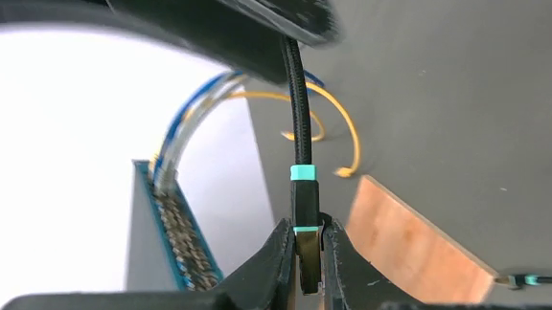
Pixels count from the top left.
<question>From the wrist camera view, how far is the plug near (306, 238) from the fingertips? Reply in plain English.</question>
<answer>The distance from the fingertips to the plug near (306, 238) is 24 millimetres.</answer>
